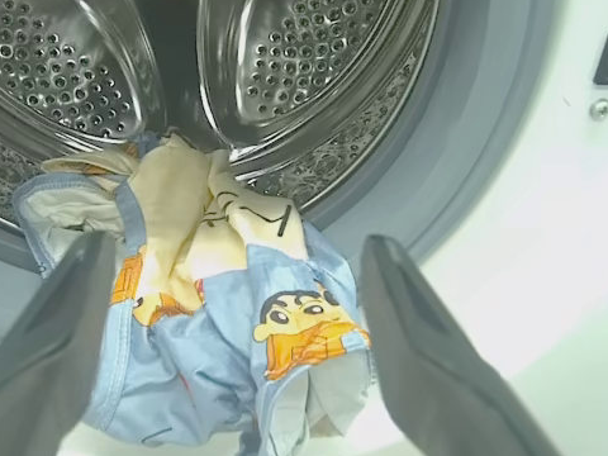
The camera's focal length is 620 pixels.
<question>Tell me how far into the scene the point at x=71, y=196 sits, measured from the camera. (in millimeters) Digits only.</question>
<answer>398</answer>
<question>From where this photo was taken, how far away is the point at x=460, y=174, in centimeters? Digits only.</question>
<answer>27.7</answer>
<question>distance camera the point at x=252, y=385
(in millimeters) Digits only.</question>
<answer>295</answer>
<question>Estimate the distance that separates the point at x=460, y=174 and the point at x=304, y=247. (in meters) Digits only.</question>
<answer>0.088</answer>
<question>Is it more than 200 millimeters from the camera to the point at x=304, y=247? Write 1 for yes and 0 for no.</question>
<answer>1</answer>
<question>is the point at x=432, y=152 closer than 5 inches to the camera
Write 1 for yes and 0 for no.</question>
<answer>0</answer>
